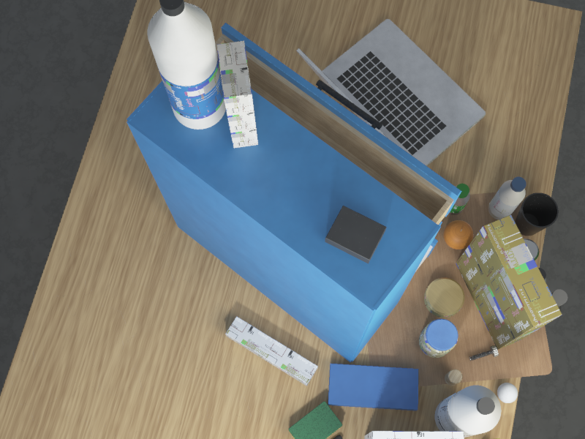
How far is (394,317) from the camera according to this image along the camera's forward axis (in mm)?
1844

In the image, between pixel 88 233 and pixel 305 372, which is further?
pixel 88 233

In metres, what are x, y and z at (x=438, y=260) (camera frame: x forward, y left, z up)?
(1.881, -0.329, -0.093)

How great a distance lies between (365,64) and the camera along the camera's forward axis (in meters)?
2.015

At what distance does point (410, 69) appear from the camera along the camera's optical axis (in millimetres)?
2009

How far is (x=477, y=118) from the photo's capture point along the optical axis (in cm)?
197.0

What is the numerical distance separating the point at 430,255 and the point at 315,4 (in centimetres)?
69.4

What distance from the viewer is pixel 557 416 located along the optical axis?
2585mm

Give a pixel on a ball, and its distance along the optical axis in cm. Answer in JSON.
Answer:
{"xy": [507, 393], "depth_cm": 175.3}

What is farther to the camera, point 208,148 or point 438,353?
point 438,353

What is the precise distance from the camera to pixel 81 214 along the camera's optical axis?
6.302 feet

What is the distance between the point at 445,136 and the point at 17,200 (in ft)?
5.081

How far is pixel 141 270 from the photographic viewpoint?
6.171 ft

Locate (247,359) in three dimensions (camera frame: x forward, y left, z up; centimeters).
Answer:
(182.0, 9.8, -30.6)

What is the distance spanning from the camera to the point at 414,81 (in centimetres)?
200.0

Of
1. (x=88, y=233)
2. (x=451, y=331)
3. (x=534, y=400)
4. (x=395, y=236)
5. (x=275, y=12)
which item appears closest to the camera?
(x=395, y=236)

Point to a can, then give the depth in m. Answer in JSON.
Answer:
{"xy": [444, 297], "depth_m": 1.821}

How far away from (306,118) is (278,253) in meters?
0.249

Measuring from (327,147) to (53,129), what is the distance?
1800mm
